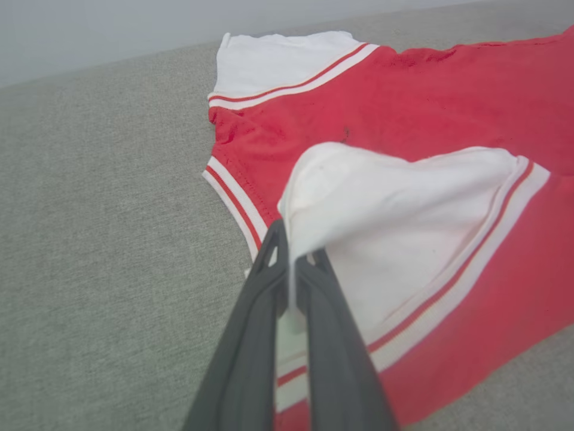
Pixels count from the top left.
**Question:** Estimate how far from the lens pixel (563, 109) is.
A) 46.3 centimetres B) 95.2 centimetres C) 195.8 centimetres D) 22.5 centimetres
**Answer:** D

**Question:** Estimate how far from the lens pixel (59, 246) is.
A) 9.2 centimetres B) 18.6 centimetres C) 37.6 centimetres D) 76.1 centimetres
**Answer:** B

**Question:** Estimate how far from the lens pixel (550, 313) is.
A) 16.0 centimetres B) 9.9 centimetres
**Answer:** A

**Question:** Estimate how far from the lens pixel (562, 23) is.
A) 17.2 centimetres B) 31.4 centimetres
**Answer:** B

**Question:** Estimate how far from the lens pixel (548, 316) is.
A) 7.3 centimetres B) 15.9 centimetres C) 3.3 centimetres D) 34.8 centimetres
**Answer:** B

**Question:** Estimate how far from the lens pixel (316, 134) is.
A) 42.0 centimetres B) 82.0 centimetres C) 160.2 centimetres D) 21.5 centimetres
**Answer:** D

